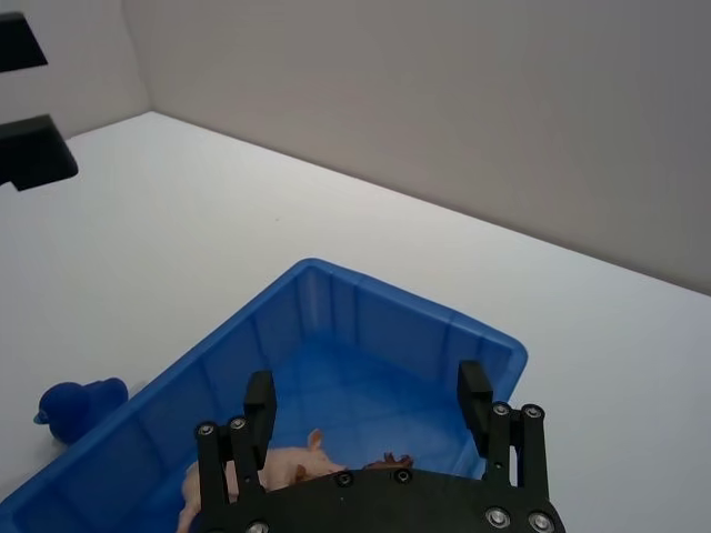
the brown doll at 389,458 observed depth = 28.6 cm
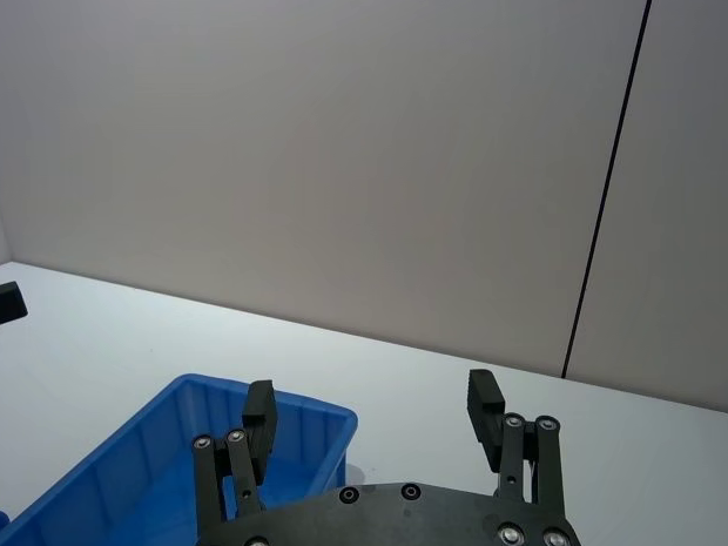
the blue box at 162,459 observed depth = 40.8 cm
